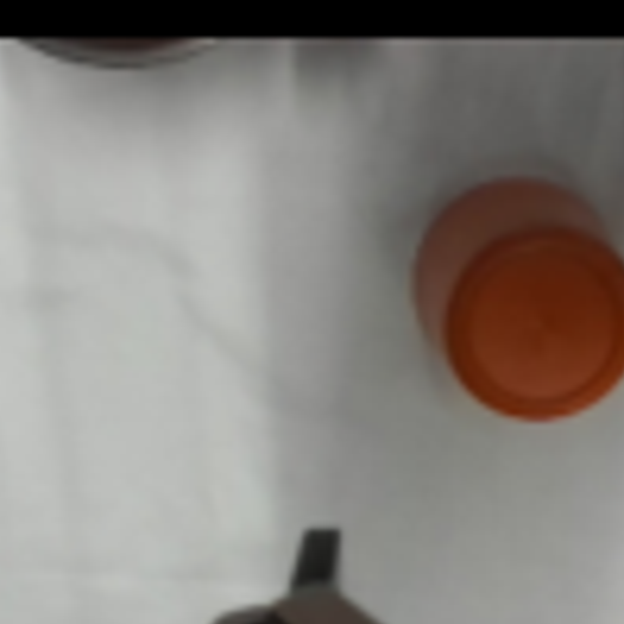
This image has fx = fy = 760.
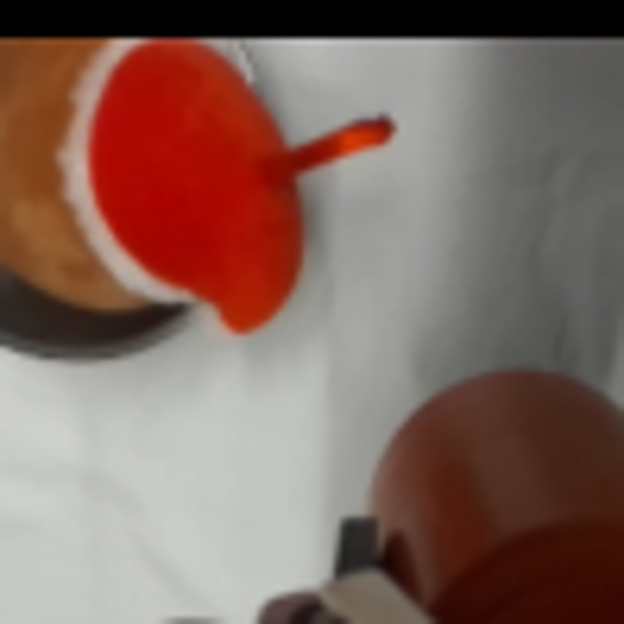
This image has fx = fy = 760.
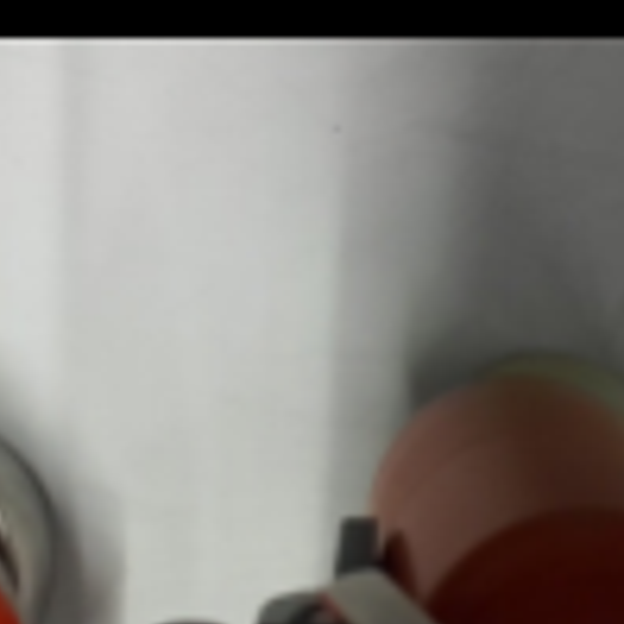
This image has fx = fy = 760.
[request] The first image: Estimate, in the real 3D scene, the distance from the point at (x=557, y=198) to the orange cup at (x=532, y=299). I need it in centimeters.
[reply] About 6.0cm apart.
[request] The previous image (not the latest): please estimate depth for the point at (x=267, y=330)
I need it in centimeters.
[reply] Looks like 29.8cm.
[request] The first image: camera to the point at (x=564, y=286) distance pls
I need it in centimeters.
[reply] Roughly 21.2cm.
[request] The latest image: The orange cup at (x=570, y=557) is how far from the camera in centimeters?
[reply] Looks like 10.6cm.
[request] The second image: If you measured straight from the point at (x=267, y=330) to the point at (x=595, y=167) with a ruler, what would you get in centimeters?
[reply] About 13.3cm apart.
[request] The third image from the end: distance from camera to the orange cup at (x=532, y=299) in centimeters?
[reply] 21.4cm from the camera.
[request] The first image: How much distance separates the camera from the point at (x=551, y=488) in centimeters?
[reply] Roughly 30.9cm from the viewpoint.
